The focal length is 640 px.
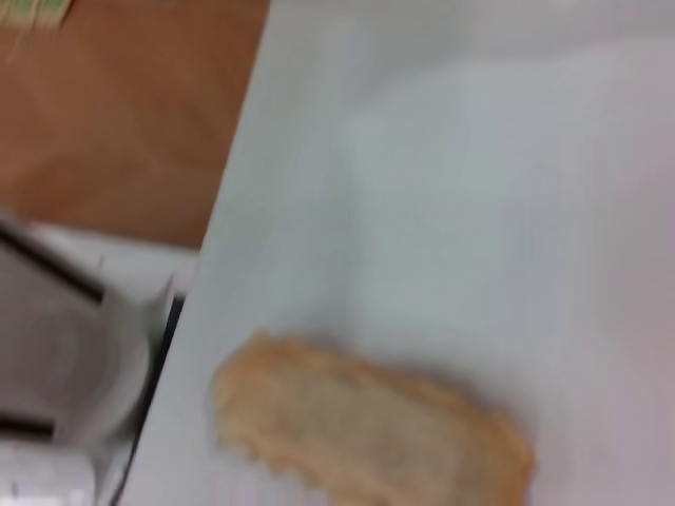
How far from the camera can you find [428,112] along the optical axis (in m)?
0.364

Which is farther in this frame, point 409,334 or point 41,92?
point 41,92

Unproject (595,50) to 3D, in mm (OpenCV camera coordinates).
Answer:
(143, -117, 369)

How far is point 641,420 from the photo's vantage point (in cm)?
29.4

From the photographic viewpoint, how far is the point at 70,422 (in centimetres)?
68.9

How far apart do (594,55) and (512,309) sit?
0.161 m

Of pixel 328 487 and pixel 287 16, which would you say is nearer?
pixel 328 487

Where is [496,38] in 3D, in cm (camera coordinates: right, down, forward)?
(8.9, -12.7, 37.8)

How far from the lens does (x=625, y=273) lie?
319mm

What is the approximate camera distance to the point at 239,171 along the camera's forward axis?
36.3 cm

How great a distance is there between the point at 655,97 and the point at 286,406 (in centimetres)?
25.9

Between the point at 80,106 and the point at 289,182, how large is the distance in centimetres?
121.3

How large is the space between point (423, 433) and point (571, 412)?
0.265 ft

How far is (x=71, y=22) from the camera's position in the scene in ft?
4.869

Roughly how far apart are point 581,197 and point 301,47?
18.7 centimetres

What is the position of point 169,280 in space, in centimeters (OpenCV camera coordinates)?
(-23.5, 3.5, 85.7)

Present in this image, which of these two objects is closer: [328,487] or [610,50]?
[328,487]

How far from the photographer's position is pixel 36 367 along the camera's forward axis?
62.0 centimetres

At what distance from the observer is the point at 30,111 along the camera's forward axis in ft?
4.633

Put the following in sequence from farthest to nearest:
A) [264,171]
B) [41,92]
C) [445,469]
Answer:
1. [41,92]
2. [264,171]
3. [445,469]

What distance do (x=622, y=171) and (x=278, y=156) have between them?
0.186 m

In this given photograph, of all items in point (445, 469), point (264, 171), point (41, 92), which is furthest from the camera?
point (41, 92)

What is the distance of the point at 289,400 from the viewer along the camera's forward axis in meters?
0.276
